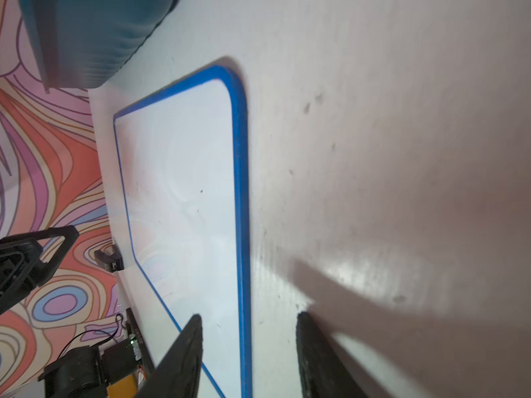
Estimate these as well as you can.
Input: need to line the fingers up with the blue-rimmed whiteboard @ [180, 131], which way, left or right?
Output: left
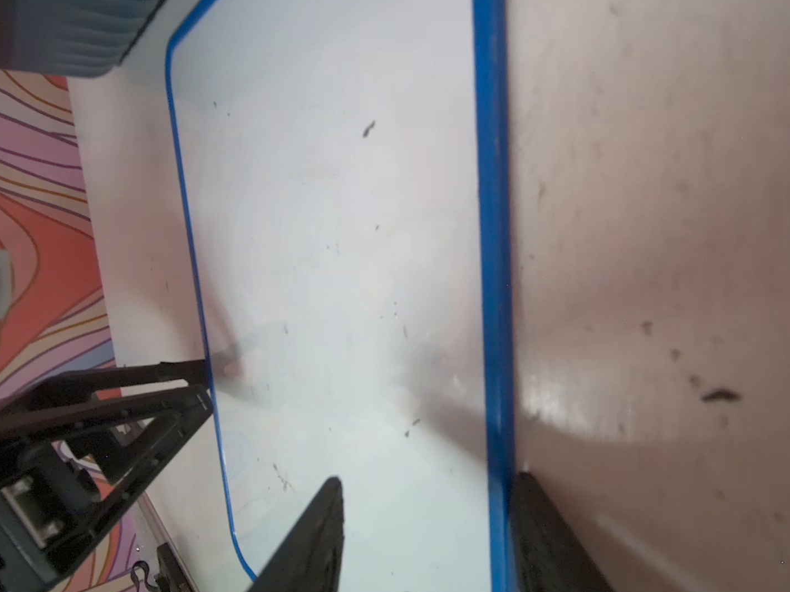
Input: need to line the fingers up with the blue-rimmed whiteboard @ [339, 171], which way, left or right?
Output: left
